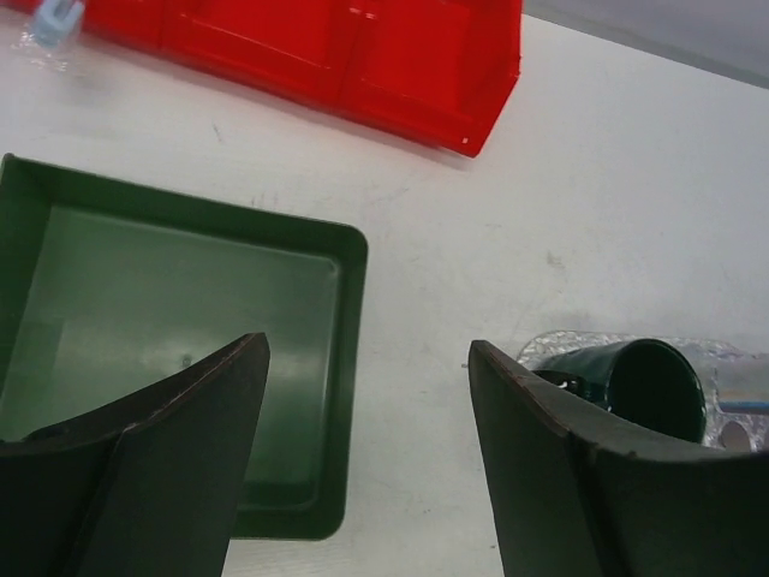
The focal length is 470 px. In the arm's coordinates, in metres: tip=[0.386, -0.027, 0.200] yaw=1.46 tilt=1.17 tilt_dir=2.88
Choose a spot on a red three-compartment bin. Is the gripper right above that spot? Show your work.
Red three-compartment bin: at (423, 71)
Where the gripper would land: (286, 385)
Gap right in the image ≈ 0.100 m
Gap up in the image ≈ 0.272 m
Image right, in the arm's axes = (cos(yaw), sin(yaw)) = (cos(1.46), sin(1.46)) = (0.111, 0.994)
Image up, in the arm's axes = (-sin(yaw), cos(yaw)) = (-0.994, 0.111)
Move = gap right · image right + gap up · image up = 0.100 · (0.111, 0.994) + 0.272 · (-0.994, 0.111) = (-0.259, 0.130) m
Target = tip + move = (0.386, -0.027) + (-0.259, 0.130) = (0.127, 0.103) m
Length of the move = √((-0.259)² + 0.130²) = 0.290 m
Lined up (within 0.02 m)? 0.290 ≥ 0.02, so no
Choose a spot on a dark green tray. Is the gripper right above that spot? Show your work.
Dark green tray: at (129, 281)
Where the gripper would land: (286, 385)
Gap right in the image ≈ -0.103 m
Gap up in the image ≈ 0.061 m
Image right, in the arm's axes = (cos(yaw), sin(yaw)) = (cos(1.46), sin(1.46)) = (0.111, 0.994)
Image up, in the arm's axes = (-sin(yaw), cos(yaw)) = (-0.994, 0.111)
Move = gap right · image right + gap up · image up = -0.103 · (0.111, 0.994) + 0.061 · (-0.994, 0.111) = (-0.072, -0.096) m
Target = tip + move = (0.386, -0.027) + (-0.072, -0.096) = (0.314, -0.123) m
Length of the move = √((-0.072)² + (-0.096)²) = 0.120 m
Lined up (within 0.02 m)? 0.120 ≥ 0.02, so no
